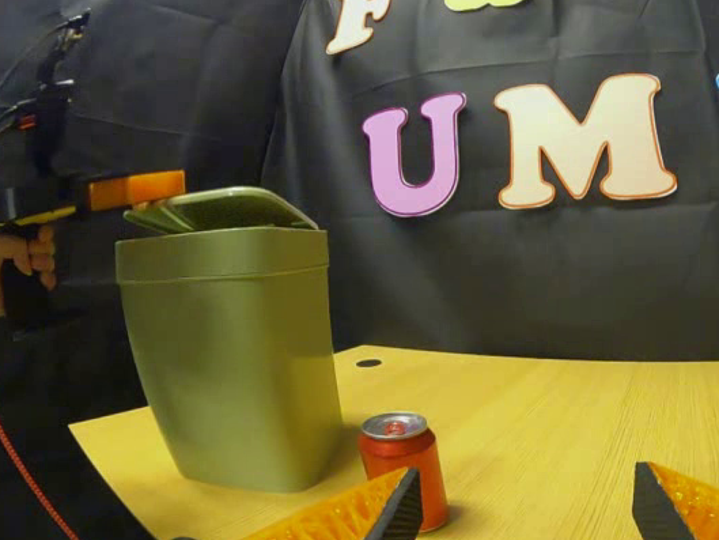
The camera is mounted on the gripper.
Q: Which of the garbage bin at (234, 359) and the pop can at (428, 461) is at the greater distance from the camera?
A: garbage bin
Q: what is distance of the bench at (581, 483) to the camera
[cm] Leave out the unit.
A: 32.1
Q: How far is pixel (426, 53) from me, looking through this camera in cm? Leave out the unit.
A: 95.9
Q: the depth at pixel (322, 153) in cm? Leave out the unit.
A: 117.9
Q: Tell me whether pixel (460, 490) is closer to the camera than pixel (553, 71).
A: Yep
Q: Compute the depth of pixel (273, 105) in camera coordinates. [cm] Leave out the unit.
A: 127.3
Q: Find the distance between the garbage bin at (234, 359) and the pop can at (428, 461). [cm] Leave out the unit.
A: 19.3
